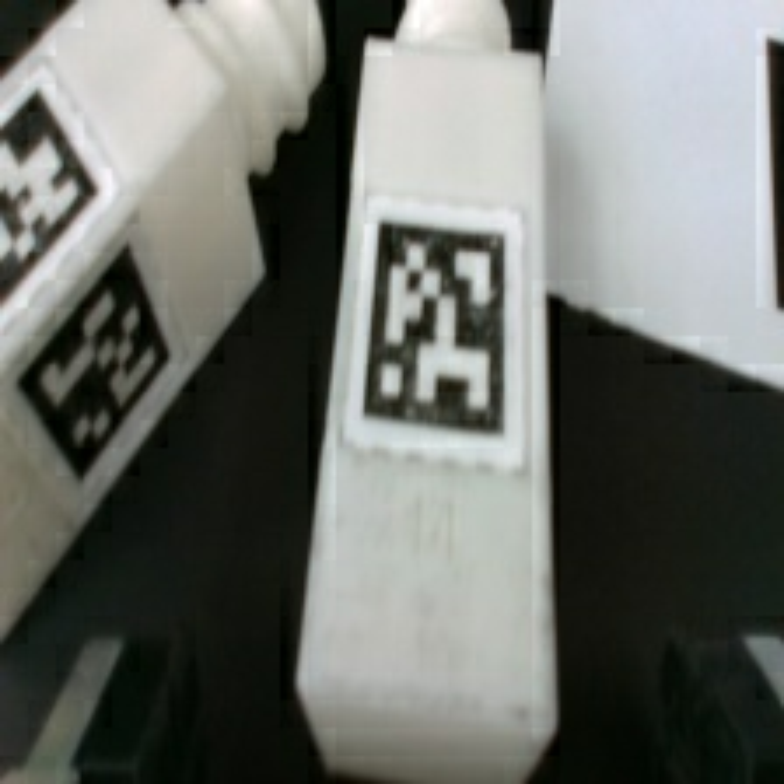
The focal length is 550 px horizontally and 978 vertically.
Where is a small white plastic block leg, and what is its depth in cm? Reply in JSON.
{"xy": [428, 652], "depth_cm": 6.5}
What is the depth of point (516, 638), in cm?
6.5
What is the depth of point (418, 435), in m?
0.074
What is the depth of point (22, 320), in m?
0.083
